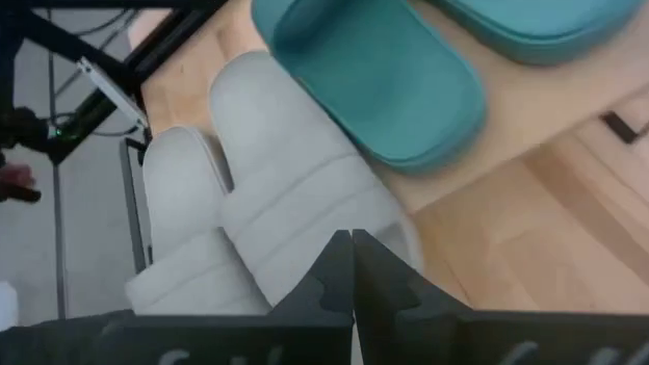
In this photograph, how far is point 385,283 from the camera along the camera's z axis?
0.070 metres

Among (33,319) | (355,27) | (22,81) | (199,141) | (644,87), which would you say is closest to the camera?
(644,87)

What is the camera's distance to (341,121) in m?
0.229

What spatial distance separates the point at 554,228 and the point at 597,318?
324mm

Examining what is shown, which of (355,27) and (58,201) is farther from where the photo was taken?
(58,201)

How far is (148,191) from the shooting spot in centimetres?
30.2

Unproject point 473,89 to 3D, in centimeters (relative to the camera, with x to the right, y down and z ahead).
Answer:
(8.2, -5.1, 18.5)

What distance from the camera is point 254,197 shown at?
20.1cm

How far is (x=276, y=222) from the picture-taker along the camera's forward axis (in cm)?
19.5

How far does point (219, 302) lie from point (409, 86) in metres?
0.177

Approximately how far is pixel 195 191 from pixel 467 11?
0.235 metres

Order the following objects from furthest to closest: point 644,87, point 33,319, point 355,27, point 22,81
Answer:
point 22,81, point 33,319, point 355,27, point 644,87

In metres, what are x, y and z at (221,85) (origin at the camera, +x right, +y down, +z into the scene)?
(-0.088, -0.082, 0.283)

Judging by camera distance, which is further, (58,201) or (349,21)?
(58,201)

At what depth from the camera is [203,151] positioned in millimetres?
284

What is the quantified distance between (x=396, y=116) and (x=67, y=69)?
374.0 centimetres

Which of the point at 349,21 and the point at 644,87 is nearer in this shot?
the point at 644,87

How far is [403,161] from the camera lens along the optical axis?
196mm

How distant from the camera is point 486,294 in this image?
1.035ft

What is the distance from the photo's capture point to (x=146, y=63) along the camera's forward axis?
655 mm

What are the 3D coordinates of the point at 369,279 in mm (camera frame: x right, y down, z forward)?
(10, 22, 76)

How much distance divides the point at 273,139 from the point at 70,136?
704 mm

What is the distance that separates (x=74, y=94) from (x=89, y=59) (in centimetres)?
279.2
